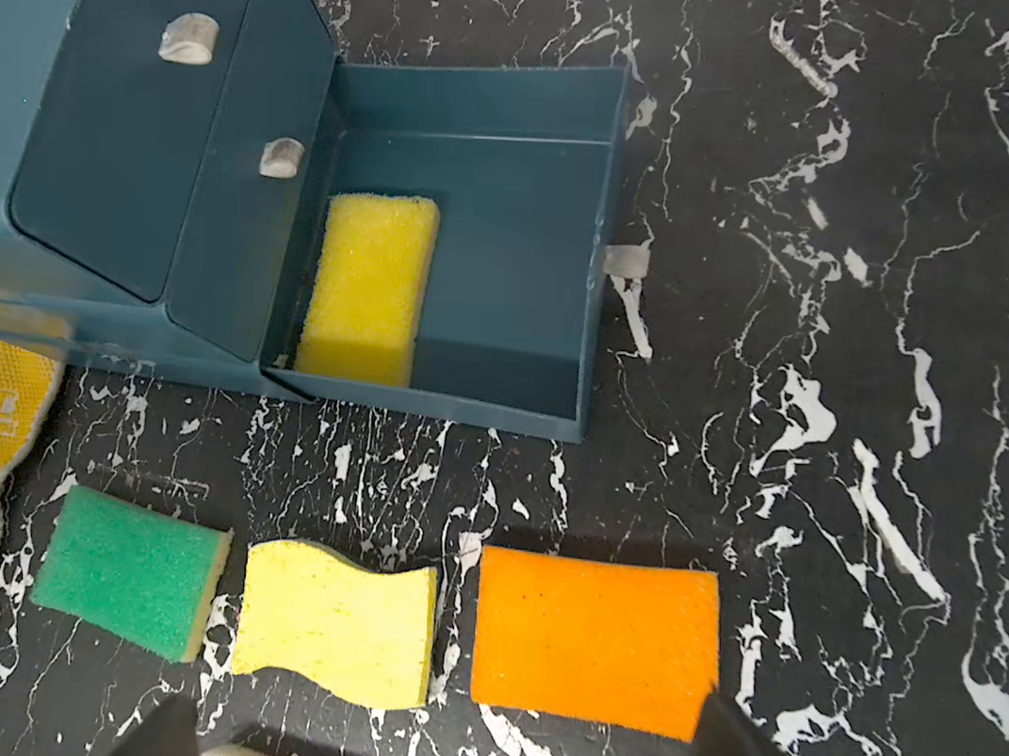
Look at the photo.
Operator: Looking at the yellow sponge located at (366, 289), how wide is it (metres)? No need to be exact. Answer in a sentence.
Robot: The breadth of the yellow sponge located at (366, 289) is about 0.07 m.
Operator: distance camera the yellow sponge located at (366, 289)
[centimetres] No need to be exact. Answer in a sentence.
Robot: Measured from the camera, the yellow sponge located at (366, 289) is 38 cm away.
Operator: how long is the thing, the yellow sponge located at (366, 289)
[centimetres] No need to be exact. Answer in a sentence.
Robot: The length of the yellow sponge located at (366, 289) is about 11 cm.
